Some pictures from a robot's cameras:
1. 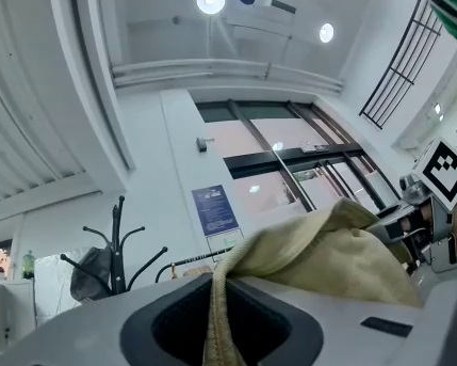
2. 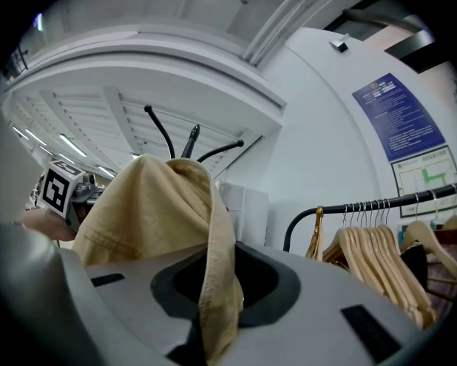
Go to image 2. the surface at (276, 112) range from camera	0.96 m
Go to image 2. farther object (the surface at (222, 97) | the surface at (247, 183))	The surface at (247, 183)
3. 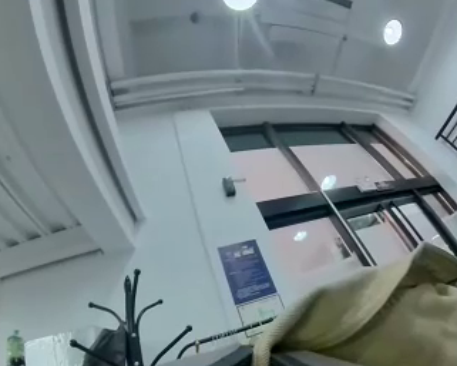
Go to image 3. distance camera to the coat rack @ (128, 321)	0.57 m
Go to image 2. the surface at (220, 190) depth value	0.61 m
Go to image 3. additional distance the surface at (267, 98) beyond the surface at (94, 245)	2.20 m
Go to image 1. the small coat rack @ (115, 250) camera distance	0.48 m
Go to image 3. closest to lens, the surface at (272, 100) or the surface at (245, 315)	The surface at (245, 315)
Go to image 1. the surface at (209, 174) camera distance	1.60 m
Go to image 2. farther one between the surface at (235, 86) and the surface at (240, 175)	The surface at (240, 175)
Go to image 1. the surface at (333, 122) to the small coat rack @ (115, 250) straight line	4.91 m
